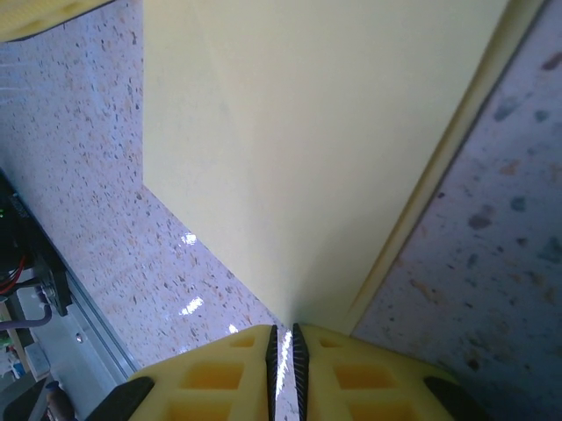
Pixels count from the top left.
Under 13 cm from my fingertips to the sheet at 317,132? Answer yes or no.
Yes.
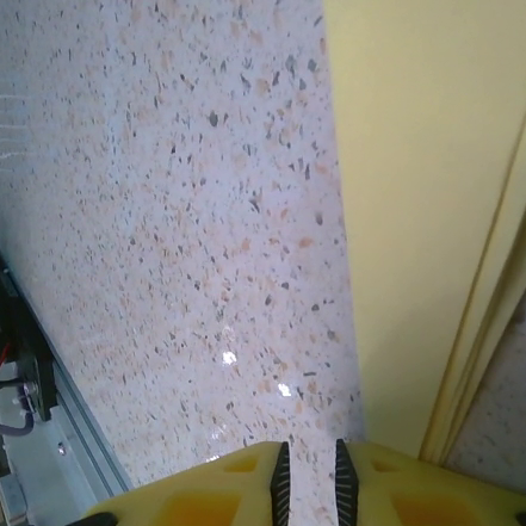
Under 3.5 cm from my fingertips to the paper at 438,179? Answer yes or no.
No.
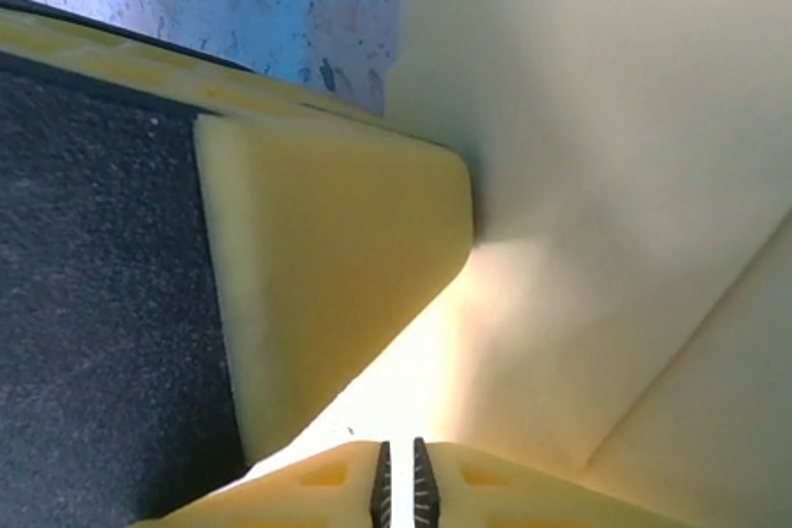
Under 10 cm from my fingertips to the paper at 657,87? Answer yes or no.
Yes.
